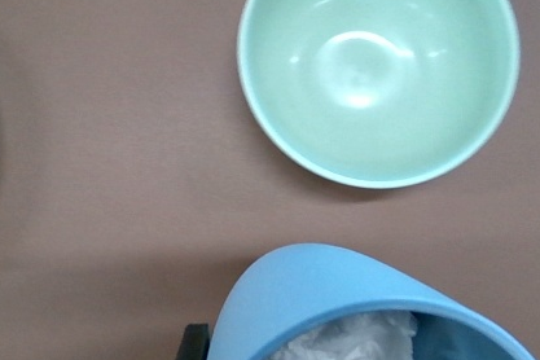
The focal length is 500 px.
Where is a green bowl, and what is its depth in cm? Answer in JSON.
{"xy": [378, 39], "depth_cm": 28.2}
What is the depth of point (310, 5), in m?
0.273
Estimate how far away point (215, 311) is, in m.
0.284
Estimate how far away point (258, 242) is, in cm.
28.8
